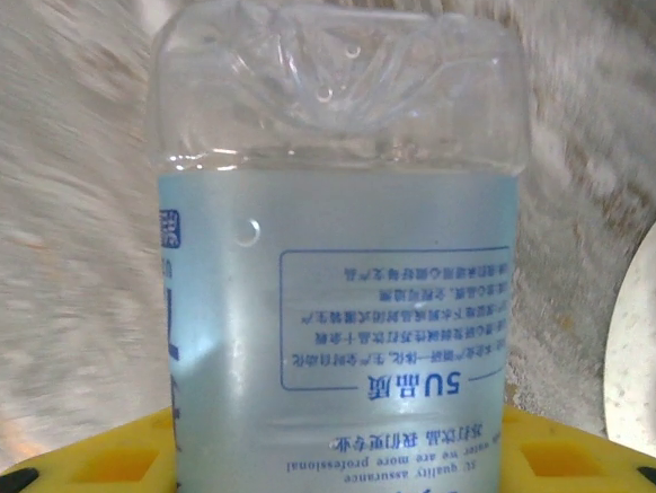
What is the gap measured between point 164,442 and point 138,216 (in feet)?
0.346

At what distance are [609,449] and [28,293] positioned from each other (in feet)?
0.559

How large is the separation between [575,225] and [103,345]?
7.52 inches

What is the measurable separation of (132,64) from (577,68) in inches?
7.10

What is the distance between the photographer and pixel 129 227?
0.517ft

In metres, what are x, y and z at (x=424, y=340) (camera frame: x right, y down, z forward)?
(0.013, 0.013, 0.058)

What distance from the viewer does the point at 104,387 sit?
6.04 inches

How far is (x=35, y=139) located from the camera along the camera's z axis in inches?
6.07

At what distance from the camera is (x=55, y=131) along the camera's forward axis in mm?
155

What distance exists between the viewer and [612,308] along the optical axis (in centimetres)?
18.5

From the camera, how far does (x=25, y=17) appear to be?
156mm

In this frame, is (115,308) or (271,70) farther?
(115,308)

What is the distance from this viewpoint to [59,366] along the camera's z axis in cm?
15.2

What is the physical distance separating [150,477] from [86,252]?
0.115 metres

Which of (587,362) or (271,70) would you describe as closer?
(271,70)

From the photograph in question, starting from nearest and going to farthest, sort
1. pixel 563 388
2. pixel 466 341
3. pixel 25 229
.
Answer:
pixel 466 341
pixel 25 229
pixel 563 388

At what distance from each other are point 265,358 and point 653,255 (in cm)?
18.5

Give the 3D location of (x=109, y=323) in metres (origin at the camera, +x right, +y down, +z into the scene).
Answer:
(-0.077, 0.027, 0.155)

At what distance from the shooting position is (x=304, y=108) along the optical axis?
6.9 centimetres

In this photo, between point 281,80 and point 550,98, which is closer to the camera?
point 281,80

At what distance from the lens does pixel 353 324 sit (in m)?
0.057

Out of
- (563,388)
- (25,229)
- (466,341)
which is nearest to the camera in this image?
(466,341)

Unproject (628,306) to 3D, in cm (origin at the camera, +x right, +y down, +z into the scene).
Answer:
(12.2, 2.4, 17.5)
